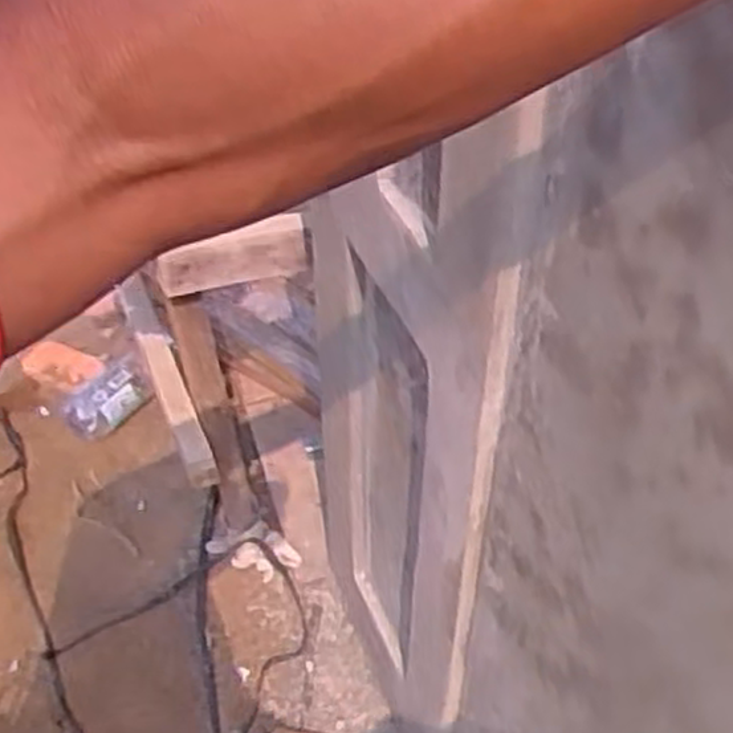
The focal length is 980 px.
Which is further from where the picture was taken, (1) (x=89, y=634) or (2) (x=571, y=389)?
(1) (x=89, y=634)

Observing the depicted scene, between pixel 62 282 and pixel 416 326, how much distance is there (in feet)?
1.751

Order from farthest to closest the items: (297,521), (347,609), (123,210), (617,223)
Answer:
(297,521), (347,609), (617,223), (123,210)

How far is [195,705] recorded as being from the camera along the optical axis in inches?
50.12

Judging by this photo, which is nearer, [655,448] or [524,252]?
[655,448]

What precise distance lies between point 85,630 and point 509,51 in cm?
123.2

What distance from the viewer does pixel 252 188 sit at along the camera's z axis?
259mm

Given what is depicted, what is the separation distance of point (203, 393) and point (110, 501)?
1.189 feet

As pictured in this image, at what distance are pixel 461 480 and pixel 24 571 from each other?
2.729ft

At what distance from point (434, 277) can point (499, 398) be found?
10.0 cm

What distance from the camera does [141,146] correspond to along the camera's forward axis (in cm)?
24.2

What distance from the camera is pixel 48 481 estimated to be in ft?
4.930

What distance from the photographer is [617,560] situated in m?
0.611

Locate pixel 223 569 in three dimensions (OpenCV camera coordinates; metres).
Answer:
(-0.195, 0.282, 1.383)

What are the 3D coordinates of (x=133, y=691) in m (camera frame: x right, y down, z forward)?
(-0.294, 0.415, 1.280)

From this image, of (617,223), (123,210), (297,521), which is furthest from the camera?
(297,521)

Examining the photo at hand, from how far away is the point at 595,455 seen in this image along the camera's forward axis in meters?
0.601

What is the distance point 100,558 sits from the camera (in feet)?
4.594

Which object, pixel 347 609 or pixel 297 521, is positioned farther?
pixel 297 521

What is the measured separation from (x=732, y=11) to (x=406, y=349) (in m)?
0.485

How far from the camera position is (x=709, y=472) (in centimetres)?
48.8

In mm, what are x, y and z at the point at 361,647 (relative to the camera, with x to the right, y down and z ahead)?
(-6, 376, 1309)

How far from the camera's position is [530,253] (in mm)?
594
